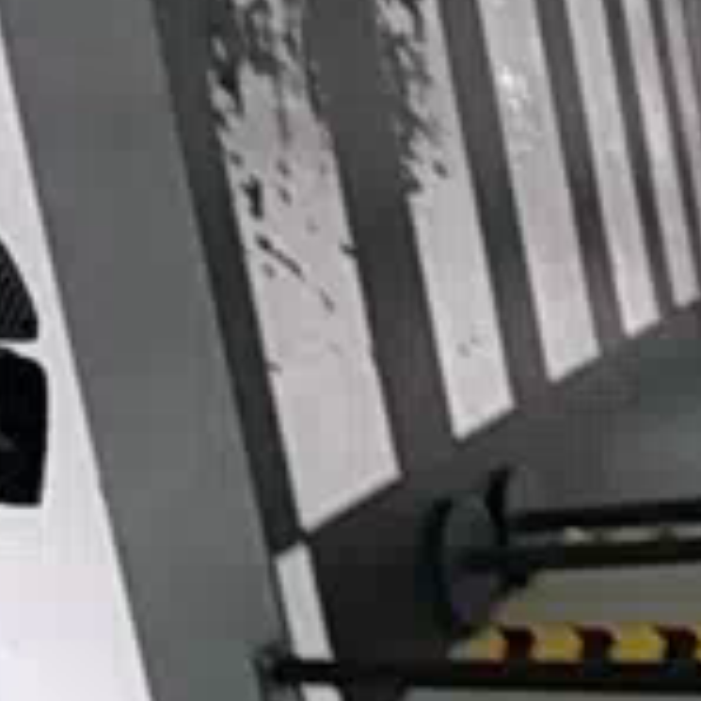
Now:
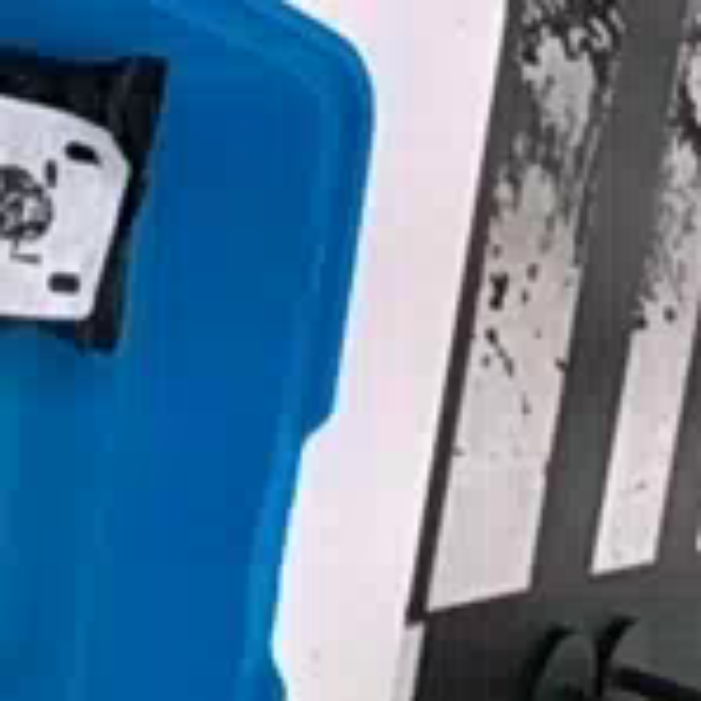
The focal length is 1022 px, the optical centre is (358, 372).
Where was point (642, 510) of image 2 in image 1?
[483, 361]
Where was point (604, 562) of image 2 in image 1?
[464, 422]
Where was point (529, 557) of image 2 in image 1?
[387, 443]
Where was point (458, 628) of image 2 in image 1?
[344, 535]
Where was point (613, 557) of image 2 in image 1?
[472, 415]
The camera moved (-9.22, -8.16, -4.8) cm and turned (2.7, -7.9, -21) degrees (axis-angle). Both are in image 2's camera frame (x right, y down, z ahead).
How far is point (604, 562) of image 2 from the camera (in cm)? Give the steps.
Match in image 1: (464, 422)
Lens distortion: small
Corrected for the turn = (464, 422) rotated by (-2.7, 7.9, 21) degrees = (572, 533)
Shift in x = 572 - 604 = -32 px
Pixels from centre = 572 - 358 = 214 px
Depth = (focal length × move right - pixels from centre × move ahead) / shift = (1022 × (-9.22) - 214 × (-4.8)) / (-32) = (-9422.84 - (-1027.2)) / (-32) = -8395.64 / (-32) = 262.4 cm
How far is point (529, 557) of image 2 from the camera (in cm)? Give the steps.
Match in image 1: (387, 443)
Lens distortion: small
Corrected for the turn = (387, 443) rotated by (-2.7, 7.9, 21) degrees = (490, 523)
Shift in x = 490 - 529 = -39 px
Pixels from centre = 490 - 358 = 132 px
Depth = (focal length × move right - pixels from centre × move ahead) / shift = (1022 × (-9.22) - 132 × (-4.8)) / (-39) = (-9422.84 - (-633.6)) / (-39) = -8789.24 / (-39) = 225.4 cm
